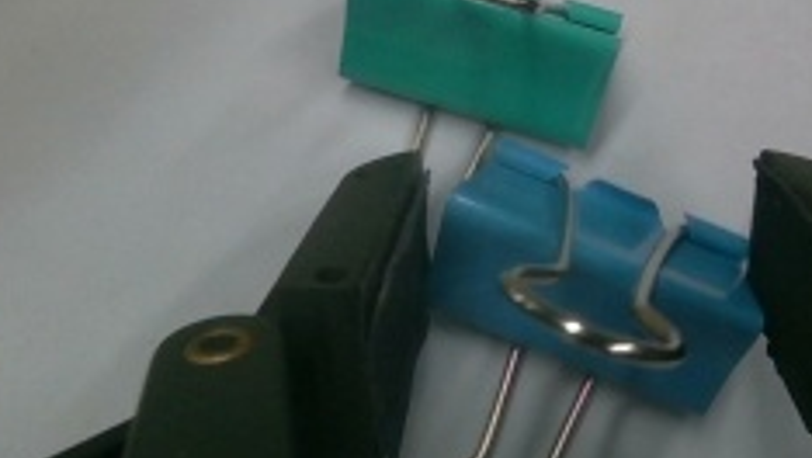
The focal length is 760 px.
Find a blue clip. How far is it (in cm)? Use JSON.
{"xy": [518, 223], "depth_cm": 8.9}
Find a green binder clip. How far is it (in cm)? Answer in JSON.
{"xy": [459, 39], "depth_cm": 11.6}
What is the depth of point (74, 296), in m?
0.104
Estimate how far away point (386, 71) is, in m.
0.121
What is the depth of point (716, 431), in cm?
10.7
